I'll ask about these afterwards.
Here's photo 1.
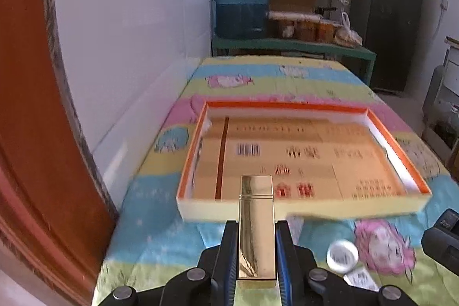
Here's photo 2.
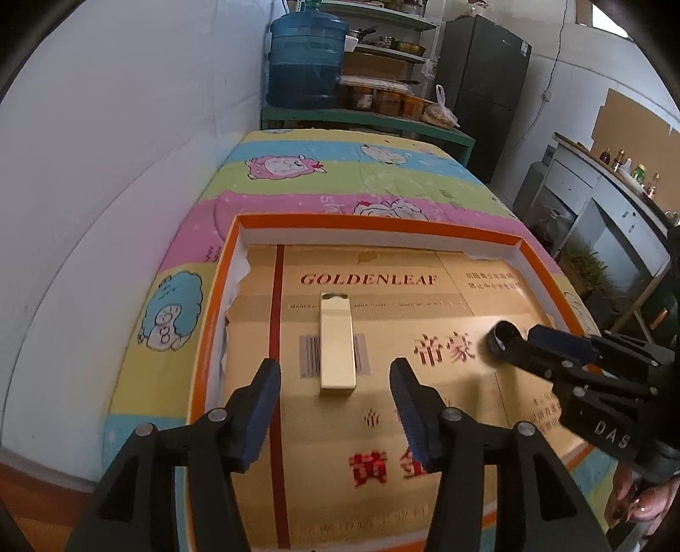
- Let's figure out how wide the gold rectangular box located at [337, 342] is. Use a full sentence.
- Side to side, the width of the gold rectangular box located at [337, 342] is about 0.7 inches.
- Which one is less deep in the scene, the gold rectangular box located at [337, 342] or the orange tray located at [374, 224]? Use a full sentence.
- Looking at the gold rectangular box located at [337, 342] and the orange tray located at [374, 224], what sits nearer the lens is the gold rectangular box.
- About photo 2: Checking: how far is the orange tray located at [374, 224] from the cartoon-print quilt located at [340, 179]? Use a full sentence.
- The segment joining the orange tray located at [374, 224] and the cartoon-print quilt located at [340, 179] has a length of 6.3 inches.
